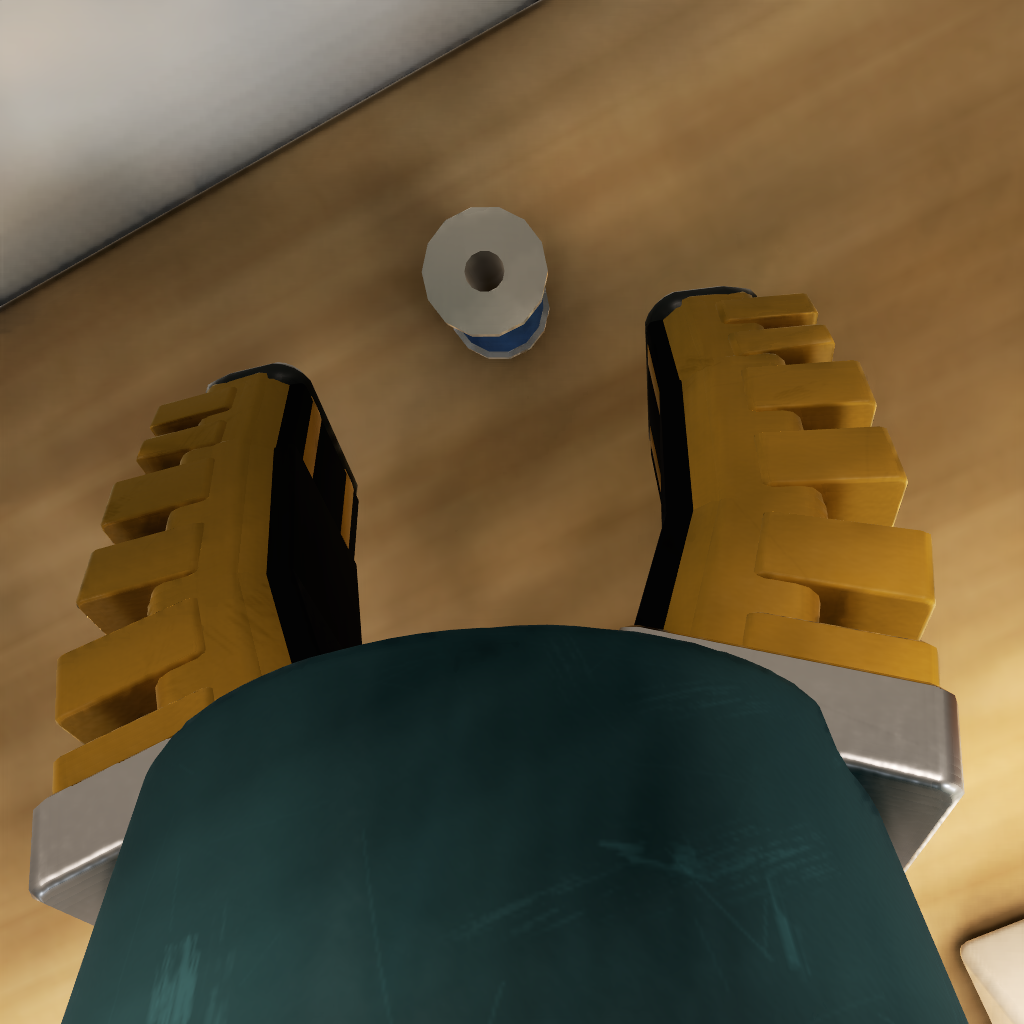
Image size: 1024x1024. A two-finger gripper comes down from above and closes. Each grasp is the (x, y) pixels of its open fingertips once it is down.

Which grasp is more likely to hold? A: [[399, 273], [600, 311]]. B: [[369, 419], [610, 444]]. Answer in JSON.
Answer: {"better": "A", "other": "misses"}

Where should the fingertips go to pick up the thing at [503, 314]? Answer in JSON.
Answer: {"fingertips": [[410, 338], [585, 263]]}

